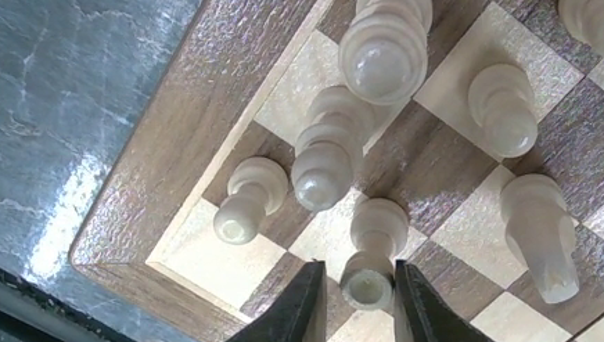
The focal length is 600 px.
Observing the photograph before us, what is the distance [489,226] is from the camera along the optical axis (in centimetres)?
16.4

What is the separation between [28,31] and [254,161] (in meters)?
0.083

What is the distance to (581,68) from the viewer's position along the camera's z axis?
139mm

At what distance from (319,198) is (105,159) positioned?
0.366 ft

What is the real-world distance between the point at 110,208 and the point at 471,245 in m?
0.109

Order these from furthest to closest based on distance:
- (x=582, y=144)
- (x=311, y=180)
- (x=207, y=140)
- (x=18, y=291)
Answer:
(x=18, y=291) > (x=207, y=140) > (x=582, y=144) > (x=311, y=180)

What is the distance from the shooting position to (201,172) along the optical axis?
6.88 inches

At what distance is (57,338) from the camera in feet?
0.879

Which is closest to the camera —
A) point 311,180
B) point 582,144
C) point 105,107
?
point 311,180

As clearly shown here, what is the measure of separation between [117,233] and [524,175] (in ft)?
0.404

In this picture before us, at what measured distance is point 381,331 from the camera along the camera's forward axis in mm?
190

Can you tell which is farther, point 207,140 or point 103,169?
point 103,169

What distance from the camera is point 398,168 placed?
0.162 metres

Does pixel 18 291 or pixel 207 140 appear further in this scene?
pixel 18 291

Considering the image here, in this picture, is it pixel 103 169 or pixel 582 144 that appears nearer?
pixel 582 144

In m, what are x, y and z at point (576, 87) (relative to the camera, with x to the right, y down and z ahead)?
(0.068, -0.021, 0.142)

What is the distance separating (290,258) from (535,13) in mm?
98

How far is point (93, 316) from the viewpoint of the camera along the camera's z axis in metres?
0.247

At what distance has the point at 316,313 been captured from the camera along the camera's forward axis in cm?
13.0

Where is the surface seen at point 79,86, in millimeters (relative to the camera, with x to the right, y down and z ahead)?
(-69, -26, 198)

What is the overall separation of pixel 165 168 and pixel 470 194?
87 mm

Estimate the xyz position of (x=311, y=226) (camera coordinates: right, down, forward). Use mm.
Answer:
(3, 16, 176)

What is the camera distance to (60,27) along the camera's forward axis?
190 mm
